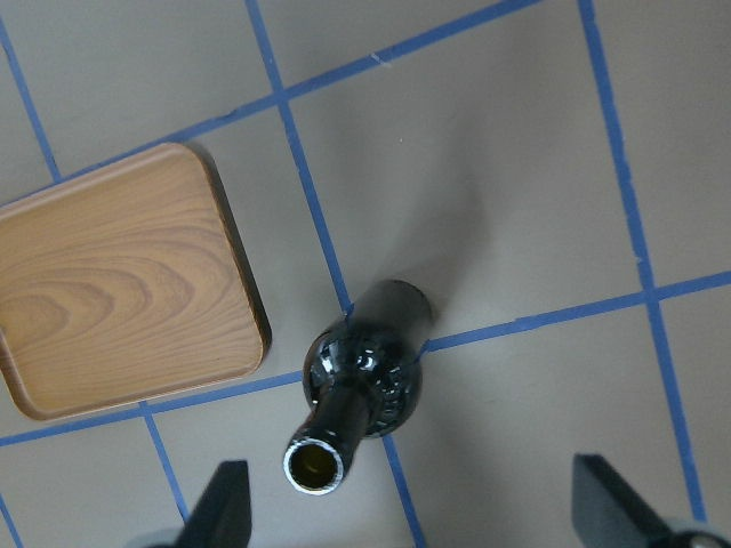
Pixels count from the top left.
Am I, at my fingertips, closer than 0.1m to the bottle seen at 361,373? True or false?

false

